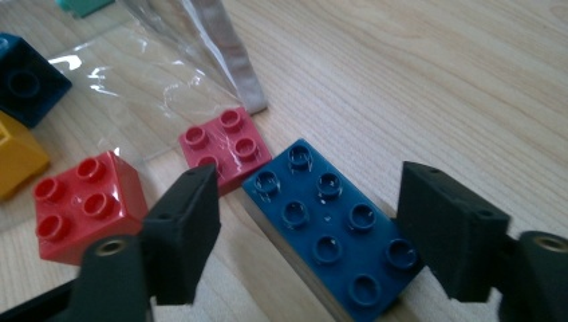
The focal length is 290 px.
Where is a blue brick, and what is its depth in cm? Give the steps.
Position in the image: (338, 231)
Edge pixels: (275, 158), (396, 297)
Span in the image = sqrt((396 - 275)^2 + (297 - 158)^2) = 184 px
Real span: about 6.1 cm
Depth = focal length * real span / span in the image = 290 * 6.1 / 184 = 9.6 cm
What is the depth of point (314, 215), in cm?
10.2
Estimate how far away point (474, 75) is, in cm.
13.4
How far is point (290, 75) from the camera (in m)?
0.147
